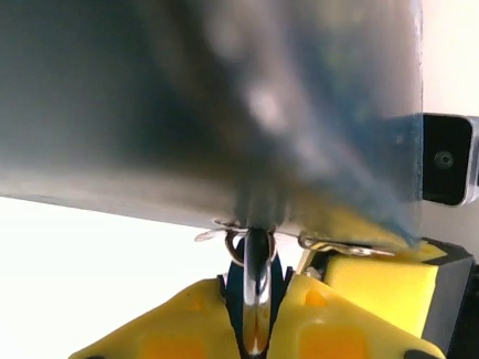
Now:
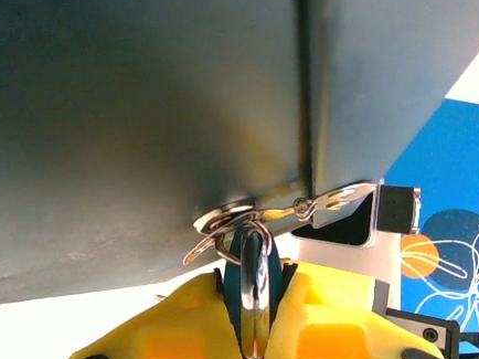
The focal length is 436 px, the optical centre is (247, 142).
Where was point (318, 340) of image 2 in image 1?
moved
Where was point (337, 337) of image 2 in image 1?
moved
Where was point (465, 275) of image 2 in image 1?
out of view
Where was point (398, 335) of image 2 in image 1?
on the gripper
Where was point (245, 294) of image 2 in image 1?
moved
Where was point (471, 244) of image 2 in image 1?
out of view
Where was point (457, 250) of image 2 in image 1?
out of view
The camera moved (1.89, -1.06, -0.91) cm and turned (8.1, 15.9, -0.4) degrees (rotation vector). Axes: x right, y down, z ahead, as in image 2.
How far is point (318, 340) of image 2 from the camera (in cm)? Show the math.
In image 1: it moved, so can't triangulate
Depth by eye ≈ 7.1 cm
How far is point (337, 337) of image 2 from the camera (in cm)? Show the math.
In image 1: it moved, so can't triangulate
Depth by eye ≈ 7.1 cm
